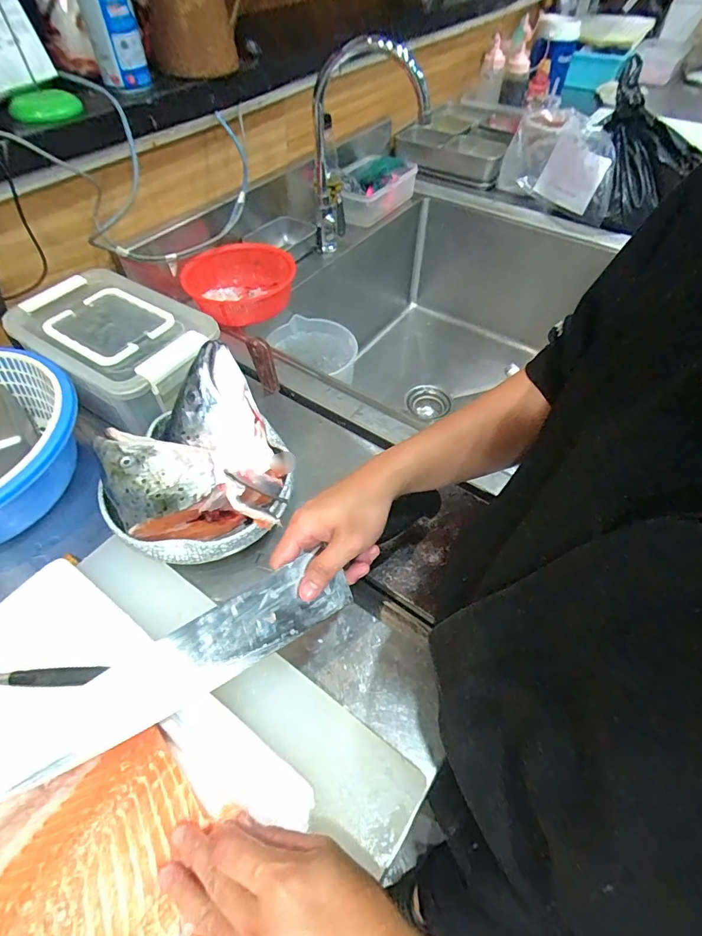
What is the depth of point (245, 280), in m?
0.757
